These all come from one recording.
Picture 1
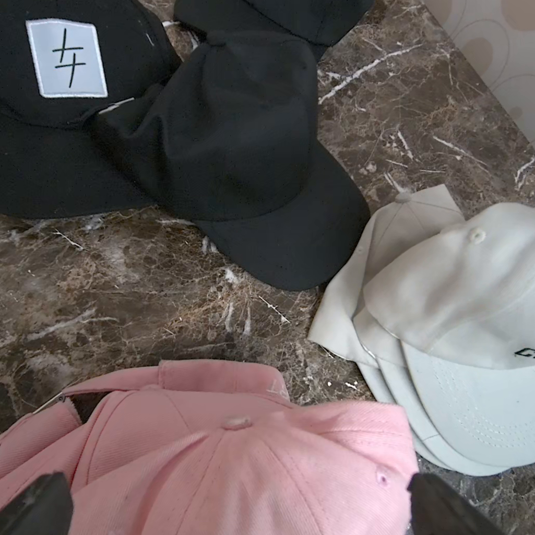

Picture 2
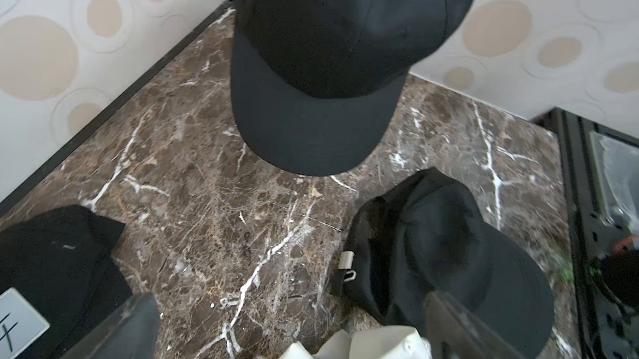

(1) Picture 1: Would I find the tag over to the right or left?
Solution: left
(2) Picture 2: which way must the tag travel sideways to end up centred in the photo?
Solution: right
